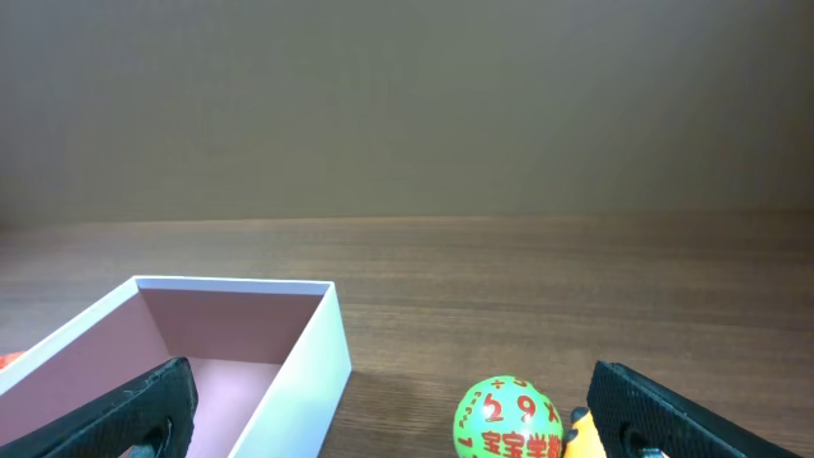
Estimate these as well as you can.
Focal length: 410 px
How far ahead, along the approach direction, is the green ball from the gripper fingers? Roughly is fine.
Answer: About 92mm.
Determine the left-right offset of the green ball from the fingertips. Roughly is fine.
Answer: Right: 57mm.
